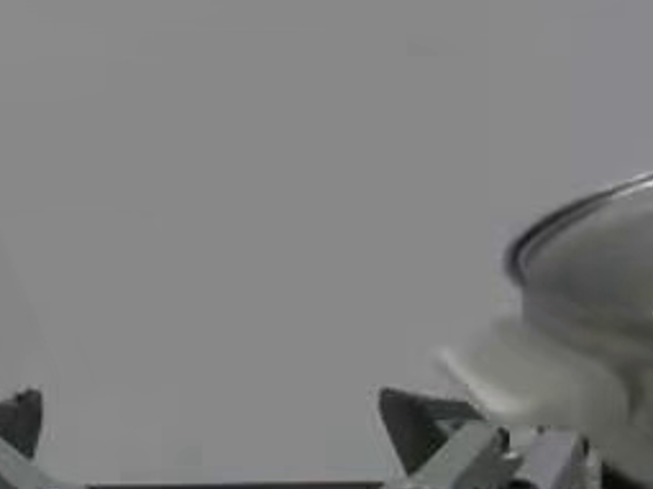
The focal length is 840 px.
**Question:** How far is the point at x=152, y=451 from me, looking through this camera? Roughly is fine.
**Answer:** 640 mm

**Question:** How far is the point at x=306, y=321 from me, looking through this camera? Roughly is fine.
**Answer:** 647 mm

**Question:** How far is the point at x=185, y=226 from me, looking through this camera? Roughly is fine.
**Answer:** 621 mm

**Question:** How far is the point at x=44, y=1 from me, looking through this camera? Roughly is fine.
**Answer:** 580 mm

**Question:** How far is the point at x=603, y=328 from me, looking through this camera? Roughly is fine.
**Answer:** 305 mm

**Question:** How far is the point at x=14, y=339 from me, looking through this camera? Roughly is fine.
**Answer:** 610 mm

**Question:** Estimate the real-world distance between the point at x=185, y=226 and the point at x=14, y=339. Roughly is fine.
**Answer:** 156 mm

